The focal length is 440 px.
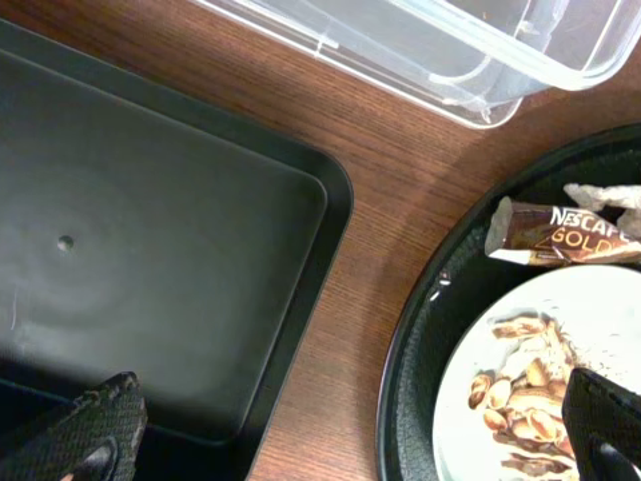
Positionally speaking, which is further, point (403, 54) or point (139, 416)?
point (403, 54)

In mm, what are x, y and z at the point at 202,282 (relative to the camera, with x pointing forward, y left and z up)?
(251, 66, -24)

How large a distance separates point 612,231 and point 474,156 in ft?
0.288

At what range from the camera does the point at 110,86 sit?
239 mm

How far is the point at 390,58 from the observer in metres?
0.246

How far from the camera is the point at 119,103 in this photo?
0.243 meters

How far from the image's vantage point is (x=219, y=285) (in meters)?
0.252

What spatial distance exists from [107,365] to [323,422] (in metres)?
0.128

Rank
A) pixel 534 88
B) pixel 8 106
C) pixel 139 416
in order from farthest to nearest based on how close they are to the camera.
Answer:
pixel 8 106, pixel 534 88, pixel 139 416

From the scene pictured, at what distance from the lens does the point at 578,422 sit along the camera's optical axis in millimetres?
85

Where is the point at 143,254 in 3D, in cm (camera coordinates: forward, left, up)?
(24.9, 9.7, -0.8)

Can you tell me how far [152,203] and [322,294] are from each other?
0.108 metres

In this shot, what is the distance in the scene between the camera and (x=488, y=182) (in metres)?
0.259

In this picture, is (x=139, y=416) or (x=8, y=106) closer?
(x=139, y=416)

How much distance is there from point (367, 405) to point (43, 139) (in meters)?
0.236

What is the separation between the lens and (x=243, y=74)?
0.813 feet

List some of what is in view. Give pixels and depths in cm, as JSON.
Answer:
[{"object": "black tray", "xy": [130, 267], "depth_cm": 24.9}]

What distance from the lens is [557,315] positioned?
260mm
